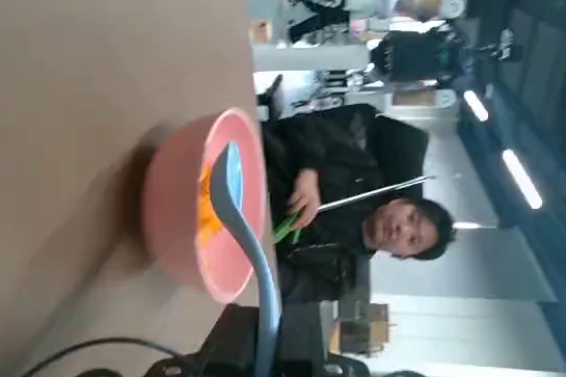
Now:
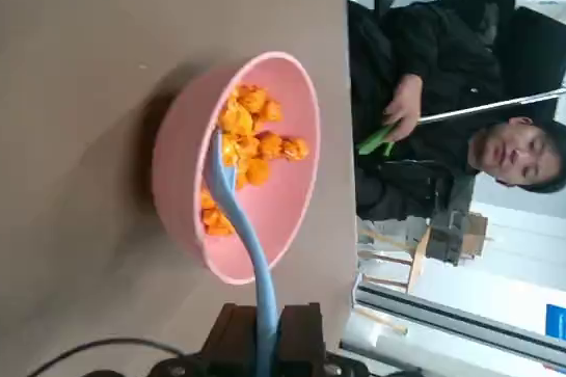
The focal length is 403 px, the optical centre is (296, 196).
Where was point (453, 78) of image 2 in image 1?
[340, 171]
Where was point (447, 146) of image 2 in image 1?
[345, 230]
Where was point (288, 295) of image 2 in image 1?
hidden
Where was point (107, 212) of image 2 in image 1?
[104, 239]
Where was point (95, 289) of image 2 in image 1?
[92, 312]
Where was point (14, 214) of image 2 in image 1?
[44, 223]
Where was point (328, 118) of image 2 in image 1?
hidden
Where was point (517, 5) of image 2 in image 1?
[377, 114]
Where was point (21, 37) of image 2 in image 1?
[62, 83]
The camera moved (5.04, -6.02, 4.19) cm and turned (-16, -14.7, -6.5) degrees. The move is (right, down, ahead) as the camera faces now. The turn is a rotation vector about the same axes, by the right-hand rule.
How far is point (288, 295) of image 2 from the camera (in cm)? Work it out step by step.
In image 1: hidden, so can't triangulate
Estimated depth ~ 47.6 cm
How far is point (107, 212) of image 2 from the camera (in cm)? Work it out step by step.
In image 1: (104, 239)
Lens distortion: small
With the camera's turn undone = (104, 239) rotated by (16, 14.7, 6.5) degrees = (221, 111)
Shift in x = 221 - 107 = 114 px
Pixels from centre = 221 - 296 = -75 px
Depth = (focal length * move right - pixels from centre * move ahead) / shift = (403 * 5.04 - (-75) * 4.19) / 114 = (2031.12 - (-314.25)) / 114 = 2345.37 / 114 = 20.6 cm
